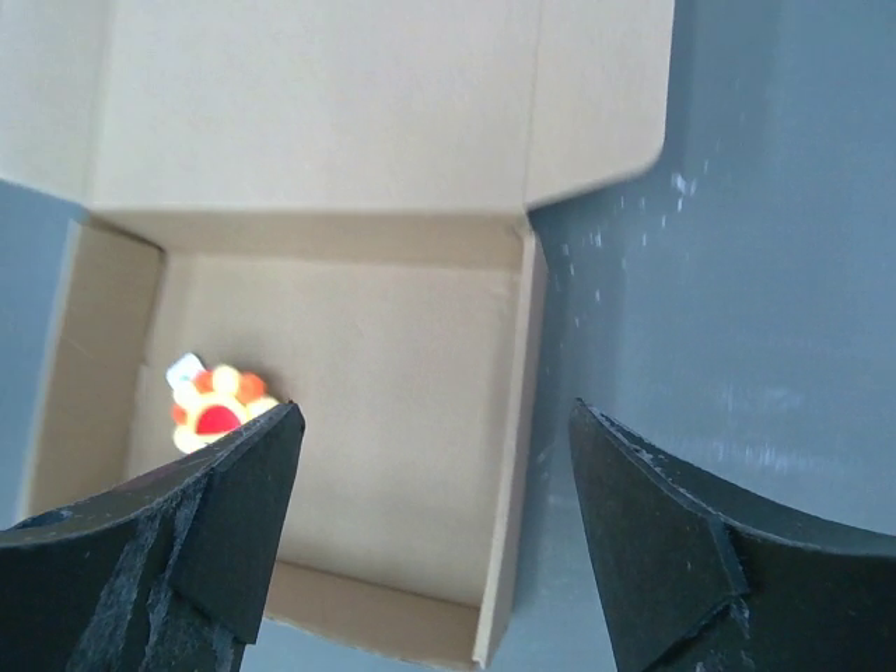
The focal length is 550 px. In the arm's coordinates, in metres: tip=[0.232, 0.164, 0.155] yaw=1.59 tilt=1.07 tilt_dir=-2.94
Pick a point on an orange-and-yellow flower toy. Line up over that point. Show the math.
Orange-and-yellow flower toy: pixel (219, 399)
Where the gripper would land: (503, 423)
Error right in the image ≈ -0.165 m
Error up in the image ≈ 0.012 m
Image right, in the arm's axes = (cos(yaw), sin(yaw)) = (cos(1.59), sin(1.59)) = (-0.019, 1.000)
Image up, in the arm's axes = (-sin(yaw), cos(yaw)) = (-1.000, -0.019)
Move = error right · image right + error up · image up = -0.165 · (-0.019, 1.000) + 0.012 · (-1.000, -0.019) = (-0.009, -0.165) m
Goal = tip + move = (0.232, 0.164) + (-0.009, -0.165) = (0.223, -0.001) m
Distance to move = √((-0.009)² + (-0.165)²) = 0.165 m
Lined up before moving (within 0.02 m)? 0.165 ≥ 0.02, so no
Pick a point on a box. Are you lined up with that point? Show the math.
Box: pixel (305, 178)
Where the gripper would land: (503, 423)
Error right in the image ≈ -0.093 m
Error up in the image ≈ 0.118 m
Image right, in the arm's axes = (cos(yaw), sin(yaw)) = (cos(1.59), sin(1.59)) = (-0.019, 1.000)
Image up, in the arm's axes = (-sin(yaw), cos(yaw)) = (-1.000, -0.019)
Move = error right · image right + error up · image up = -0.093 · (-0.019, 1.000) + 0.118 · (-1.000, -0.019) = (-0.116, -0.095) m
Goal = tip + move = (0.232, 0.164) + (-0.116, -0.095) = (0.116, 0.069) m
Distance to move = √((-0.116)² + (-0.095)²) = 0.150 m
Lined up (within 0.02 m)? 0.150 ≥ 0.02, so no
